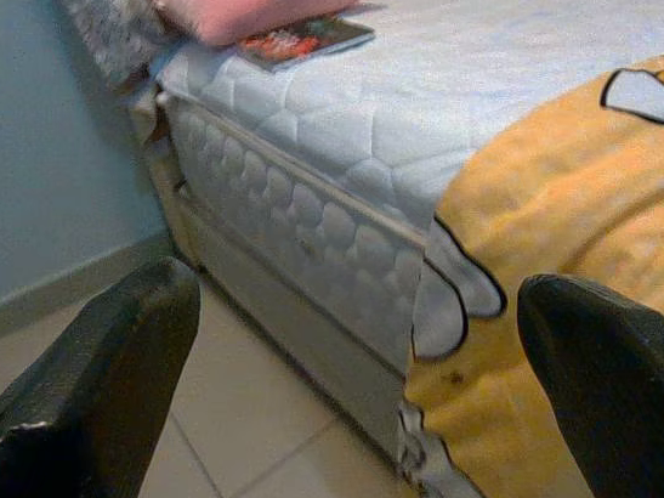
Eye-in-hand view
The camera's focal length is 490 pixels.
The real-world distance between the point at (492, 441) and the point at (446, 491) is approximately 9.9 cm.
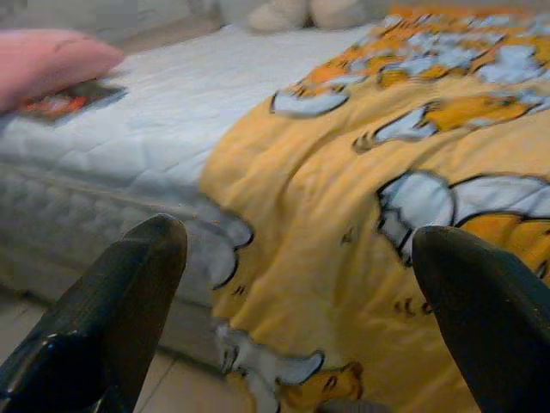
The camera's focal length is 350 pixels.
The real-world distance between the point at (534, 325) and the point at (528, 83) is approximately 63.0 cm.
